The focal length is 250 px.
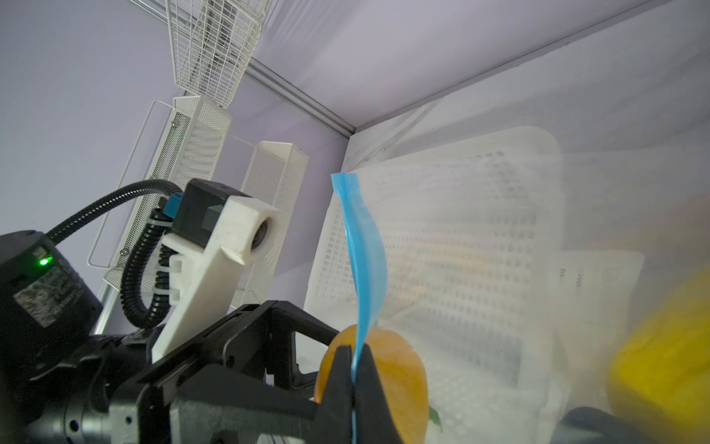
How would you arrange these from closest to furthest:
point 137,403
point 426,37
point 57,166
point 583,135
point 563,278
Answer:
point 137,403 < point 563,278 < point 583,135 < point 426,37 < point 57,166

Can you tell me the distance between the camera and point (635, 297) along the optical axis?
210 millimetres

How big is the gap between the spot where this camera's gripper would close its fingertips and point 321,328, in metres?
0.084

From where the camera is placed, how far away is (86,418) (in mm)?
123

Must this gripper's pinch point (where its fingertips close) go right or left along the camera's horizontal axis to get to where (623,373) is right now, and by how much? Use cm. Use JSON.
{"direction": "right", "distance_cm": 22.4}

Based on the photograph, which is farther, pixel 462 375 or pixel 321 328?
pixel 462 375

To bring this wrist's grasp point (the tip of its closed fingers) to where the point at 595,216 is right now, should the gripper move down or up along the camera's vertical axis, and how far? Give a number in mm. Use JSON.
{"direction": "up", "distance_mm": 49}

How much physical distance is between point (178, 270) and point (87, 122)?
0.545 meters

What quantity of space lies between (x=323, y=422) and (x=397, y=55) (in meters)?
0.511

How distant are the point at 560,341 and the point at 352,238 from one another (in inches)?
10.87

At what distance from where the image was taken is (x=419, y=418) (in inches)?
3.92

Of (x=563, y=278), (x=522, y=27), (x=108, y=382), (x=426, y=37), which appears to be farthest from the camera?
(x=426, y=37)

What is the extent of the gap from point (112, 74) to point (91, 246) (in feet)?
1.017

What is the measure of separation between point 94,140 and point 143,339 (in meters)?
0.521

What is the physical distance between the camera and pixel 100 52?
46.8 cm

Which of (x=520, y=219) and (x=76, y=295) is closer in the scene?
(x=76, y=295)

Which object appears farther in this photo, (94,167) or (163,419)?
(94,167)

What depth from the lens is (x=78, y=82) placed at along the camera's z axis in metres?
0.454

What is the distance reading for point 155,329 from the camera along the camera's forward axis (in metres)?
0.149

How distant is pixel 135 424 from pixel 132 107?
59.8 cm

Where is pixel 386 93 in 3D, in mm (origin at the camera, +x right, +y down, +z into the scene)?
(80, -256, 561)

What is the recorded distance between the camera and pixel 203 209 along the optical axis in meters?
0.127

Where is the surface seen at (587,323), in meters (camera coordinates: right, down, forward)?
(0.218, 0.093, 0.228)

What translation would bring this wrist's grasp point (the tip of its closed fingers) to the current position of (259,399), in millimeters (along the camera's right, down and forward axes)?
(-36, 19, 6)

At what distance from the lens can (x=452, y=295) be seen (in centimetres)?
33.7

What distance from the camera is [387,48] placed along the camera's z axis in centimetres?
44.5

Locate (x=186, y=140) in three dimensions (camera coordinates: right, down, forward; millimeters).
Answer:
(-273, -115, 413)
